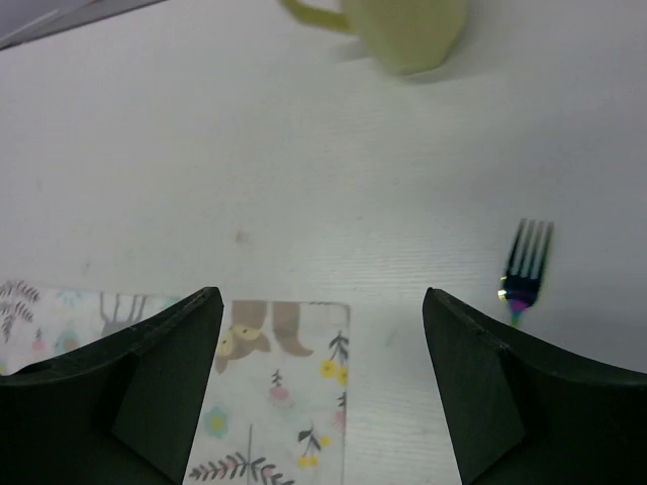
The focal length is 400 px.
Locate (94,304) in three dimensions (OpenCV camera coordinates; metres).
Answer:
(-0.231, 0.065, 0.404)

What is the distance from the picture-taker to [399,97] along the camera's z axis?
0.315 meters

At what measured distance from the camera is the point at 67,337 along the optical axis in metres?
0.412

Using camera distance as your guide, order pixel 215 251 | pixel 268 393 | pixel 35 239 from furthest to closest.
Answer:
pixel 35 239, pixel 215 251, pixel 268 393

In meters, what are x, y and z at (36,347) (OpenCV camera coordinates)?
(-0.307, 0.115, 0.426)

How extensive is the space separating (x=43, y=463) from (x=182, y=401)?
50 millimetres

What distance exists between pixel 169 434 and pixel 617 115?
0.310m

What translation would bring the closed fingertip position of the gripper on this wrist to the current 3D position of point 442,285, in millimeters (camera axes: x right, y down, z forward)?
(87, 11, 135)

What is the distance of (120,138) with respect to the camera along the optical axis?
1.393ft

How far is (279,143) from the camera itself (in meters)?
0.350

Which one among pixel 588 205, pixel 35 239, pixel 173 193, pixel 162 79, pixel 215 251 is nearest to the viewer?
pixel 588 205

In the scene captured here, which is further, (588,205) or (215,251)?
(215,251)

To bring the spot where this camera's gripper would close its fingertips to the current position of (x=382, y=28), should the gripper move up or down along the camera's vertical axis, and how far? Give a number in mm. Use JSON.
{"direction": "up", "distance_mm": 155}

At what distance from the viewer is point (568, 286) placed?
10.03 inches

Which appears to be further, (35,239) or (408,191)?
(35,239)

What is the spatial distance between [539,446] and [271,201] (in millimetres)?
297

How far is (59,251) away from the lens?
1.430 feet

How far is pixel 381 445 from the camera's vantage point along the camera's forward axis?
0.284m

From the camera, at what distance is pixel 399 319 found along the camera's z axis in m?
0.292

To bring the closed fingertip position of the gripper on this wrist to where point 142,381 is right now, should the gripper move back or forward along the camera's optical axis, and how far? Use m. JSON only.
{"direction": "back", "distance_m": 0.063}

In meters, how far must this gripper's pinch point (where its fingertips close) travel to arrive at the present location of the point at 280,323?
0.186

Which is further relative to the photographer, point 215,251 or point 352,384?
point 215,251

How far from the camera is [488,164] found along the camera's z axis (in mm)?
283

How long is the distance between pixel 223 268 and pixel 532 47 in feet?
0.973

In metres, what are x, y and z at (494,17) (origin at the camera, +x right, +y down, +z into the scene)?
(0.131, -0.168, 0.296)

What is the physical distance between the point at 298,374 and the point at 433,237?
148 mm
